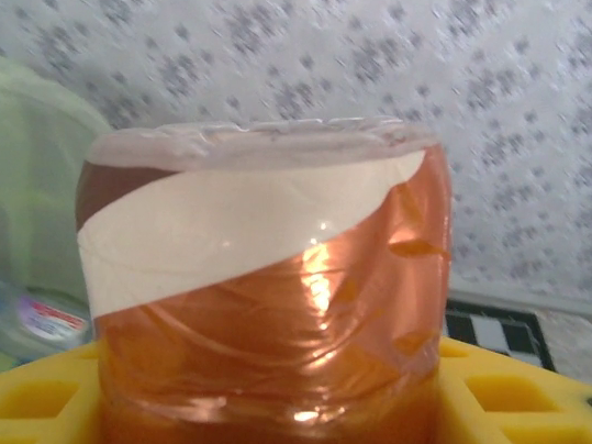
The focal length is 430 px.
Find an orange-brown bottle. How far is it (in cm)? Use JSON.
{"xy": [269, 304], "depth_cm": 5.7}
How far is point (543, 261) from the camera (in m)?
0.609
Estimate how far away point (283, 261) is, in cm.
5.7
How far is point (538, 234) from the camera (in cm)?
56.5
